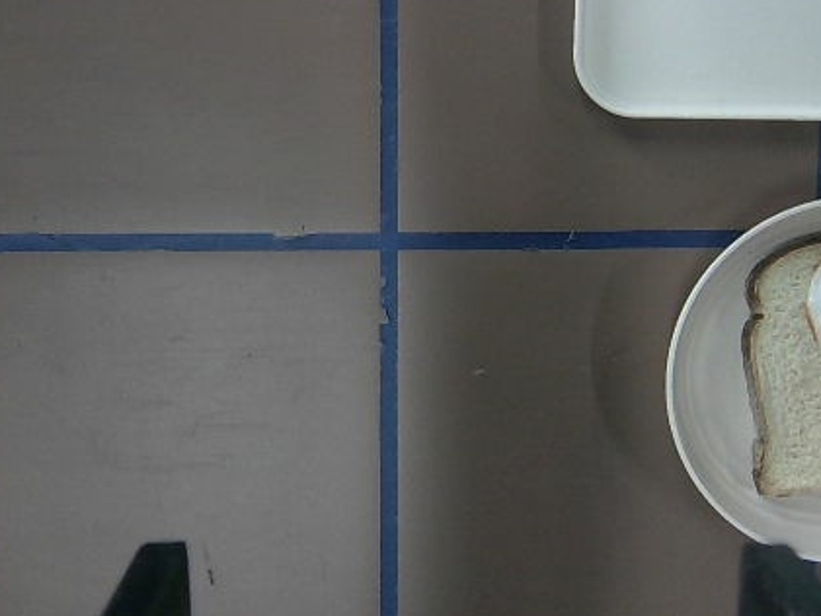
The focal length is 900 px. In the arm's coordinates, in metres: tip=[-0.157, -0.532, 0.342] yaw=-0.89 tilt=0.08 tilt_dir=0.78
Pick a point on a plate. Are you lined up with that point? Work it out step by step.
Plate: at (712, 414)
Going straight down, the gripper lands at: (420, 322)
Error right in the image ≈ 0.159 m
Error up in the image ≈ -0.054 m
Image right, in the arm's axes = (cos(yaw), sin(yaw)) = (cos(-0.89), sin(-0.89)) = (0.629, -0.777)
Image up, in the arm's axes = (-sin(yaw), cos(yaw)) = (0.777, 0.629)
Move = error right × image right + error up × image up = 0.159 × (0.629, -0.777) + (-0.054) × (0.777, 0.629) = (0.058, -0.158) m
Goal = tip + move = (-0.157, -0.532) + (0.058, -0.158) = (-0.099, -0.690) m
Length of the move = √(0.058² + (-0.158)²) = 0.168 m
Lined up (within 0.02 m)? 0.168 ≥ 0.02, so no
